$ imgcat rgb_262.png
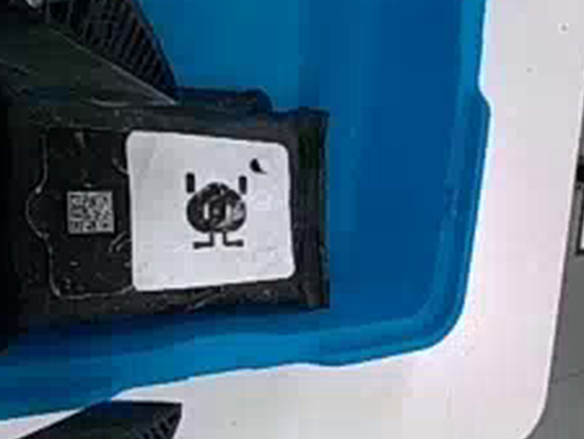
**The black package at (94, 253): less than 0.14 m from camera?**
no

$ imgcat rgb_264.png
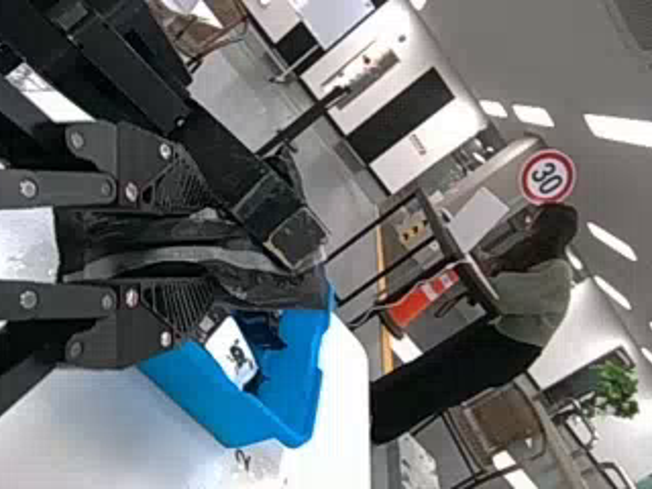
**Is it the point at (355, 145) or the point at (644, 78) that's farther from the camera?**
The point at (355, 145), I'd say.

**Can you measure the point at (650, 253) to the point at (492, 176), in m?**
Estimated: 1.831 m.

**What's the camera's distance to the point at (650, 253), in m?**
About 4.373 m.

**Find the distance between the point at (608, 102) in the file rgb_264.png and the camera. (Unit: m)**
Its depth is about 3.450 m.

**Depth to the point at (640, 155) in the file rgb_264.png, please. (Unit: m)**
Around 3.508 m.

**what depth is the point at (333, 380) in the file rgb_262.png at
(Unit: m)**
Looks like 0.332 m.

